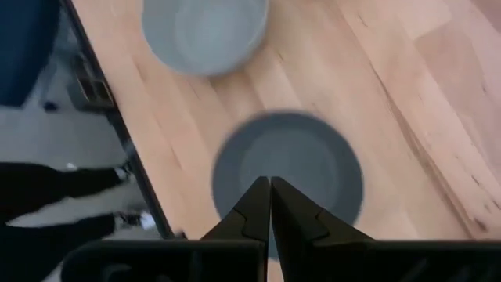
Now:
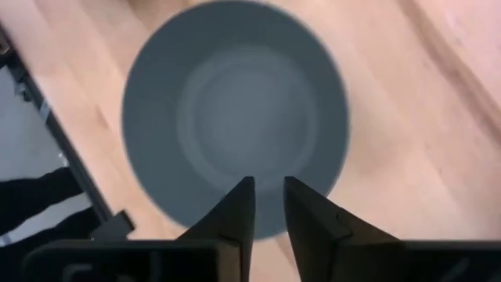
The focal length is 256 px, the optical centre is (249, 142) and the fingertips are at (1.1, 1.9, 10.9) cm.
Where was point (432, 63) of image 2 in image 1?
[414, 156]
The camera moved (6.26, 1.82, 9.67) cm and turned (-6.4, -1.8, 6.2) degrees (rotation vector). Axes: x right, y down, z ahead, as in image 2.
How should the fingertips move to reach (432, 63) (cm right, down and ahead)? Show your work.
Same point in image 1: (414, 156)
Lens distortion: small
Corrected for the turn = (414, 156) rotated by (6.4, 1.8, -6.2) degrees = (425, 109)
Shift in y = 109 - 63 = 46 px
Pixels from centre = 109 - 142 = -33 px
Depth = (focal length * move down - pixels from centre * move ahead) / shift = (256 * 1.82 - (-33) * 9.67) / 46 = (465.92 - (-319.11)) / 46 = 785.03 / 46 = 17.1 cm
Right of the camera ~ 12.4 cm
Down from the camera ~ -5.4 cm
From the fingertips = (right, down, depth) - fingertips = (12.4, -5.4, 17.1) - (1.1, 1.9, 10.9) = (11.3, -7.3, 6.2) cm
Would closing now pinch that exact spot? no
